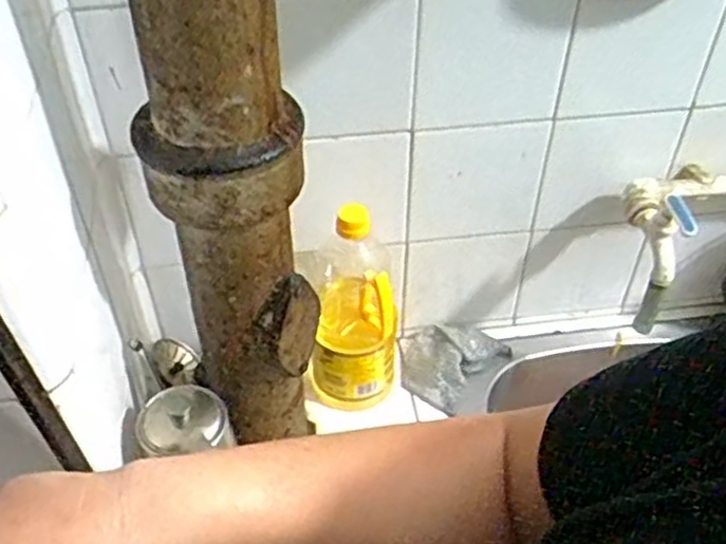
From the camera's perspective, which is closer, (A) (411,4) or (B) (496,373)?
(A) (411,4)

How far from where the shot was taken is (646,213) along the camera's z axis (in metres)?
0.853

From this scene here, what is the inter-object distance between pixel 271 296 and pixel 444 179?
28.1cm

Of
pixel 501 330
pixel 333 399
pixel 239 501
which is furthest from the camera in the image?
pixel 501 330

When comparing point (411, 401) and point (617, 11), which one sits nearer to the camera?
point (617, 11)

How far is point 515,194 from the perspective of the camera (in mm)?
909

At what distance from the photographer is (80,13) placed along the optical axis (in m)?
0.694

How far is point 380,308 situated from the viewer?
0.882 m

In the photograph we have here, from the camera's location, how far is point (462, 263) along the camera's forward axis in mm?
978

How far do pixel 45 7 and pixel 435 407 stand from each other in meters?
0.628

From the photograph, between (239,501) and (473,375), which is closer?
(239,501)

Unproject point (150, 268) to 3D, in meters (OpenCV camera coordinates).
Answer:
(-0.255, -0.004, 0.927)

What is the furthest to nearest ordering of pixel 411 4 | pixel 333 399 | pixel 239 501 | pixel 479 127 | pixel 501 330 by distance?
pixel 501 330
pixel 333 399
pixel 479 127
pixel 411 4
pixel 239 501

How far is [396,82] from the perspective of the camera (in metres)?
0.827

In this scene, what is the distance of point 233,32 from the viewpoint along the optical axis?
525 millimetres

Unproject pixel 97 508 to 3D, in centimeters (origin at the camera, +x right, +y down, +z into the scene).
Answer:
(-11.7, 10.4, 33.5)

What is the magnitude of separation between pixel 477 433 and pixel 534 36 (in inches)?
19.23

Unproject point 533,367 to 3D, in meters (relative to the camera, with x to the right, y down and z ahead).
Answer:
(0.226, 0.127, 1.026)

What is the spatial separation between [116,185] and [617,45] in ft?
1.743

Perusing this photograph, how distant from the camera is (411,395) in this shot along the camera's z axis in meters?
0.998

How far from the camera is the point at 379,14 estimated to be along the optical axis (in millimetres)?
737

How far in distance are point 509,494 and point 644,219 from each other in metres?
0.557

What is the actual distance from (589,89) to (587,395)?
1.788 feet
